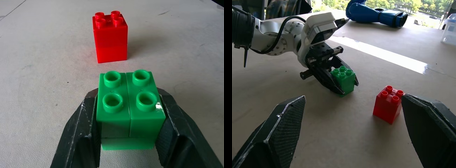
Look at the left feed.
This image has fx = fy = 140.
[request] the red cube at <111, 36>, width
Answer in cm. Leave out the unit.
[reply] 3.6
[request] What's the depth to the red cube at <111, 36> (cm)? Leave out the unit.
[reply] 14.7
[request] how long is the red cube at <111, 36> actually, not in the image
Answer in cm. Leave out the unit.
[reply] 5.3
